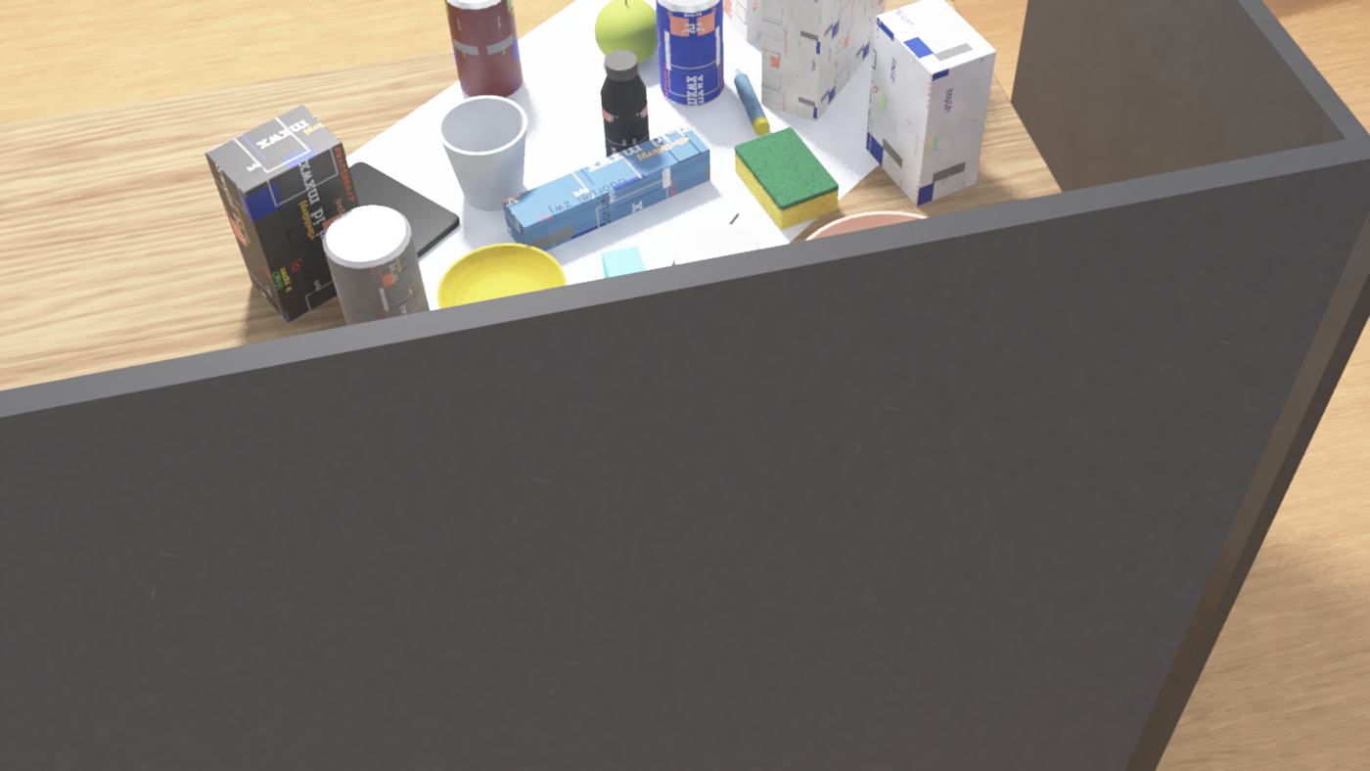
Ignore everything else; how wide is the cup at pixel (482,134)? 7 cm
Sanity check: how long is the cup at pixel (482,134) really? 11 cm
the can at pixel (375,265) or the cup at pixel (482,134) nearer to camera the can
